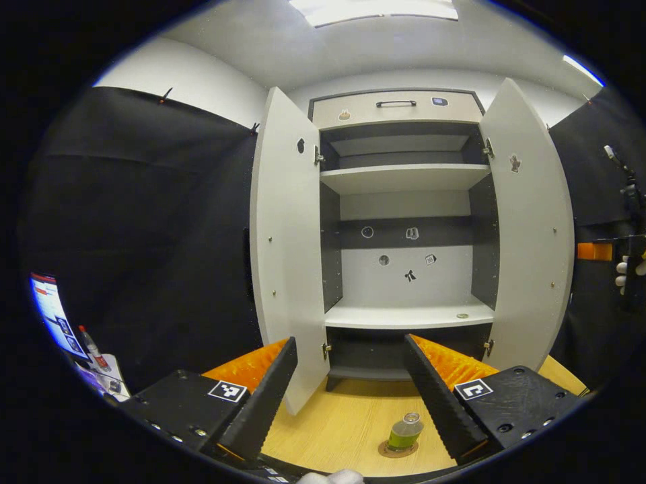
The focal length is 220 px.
Locate a cabinet and estimate the distance from the camera (mm). Answer "not visible" if you can't see it. (408, 202), 707 mm
At what distance from the camera does pixel (175, 311) appear? 731 mm
between pixel (309, 381) and pixel (512, 357) which is further from camera pixel (309, 381)
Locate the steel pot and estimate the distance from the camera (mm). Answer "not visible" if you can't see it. not visible
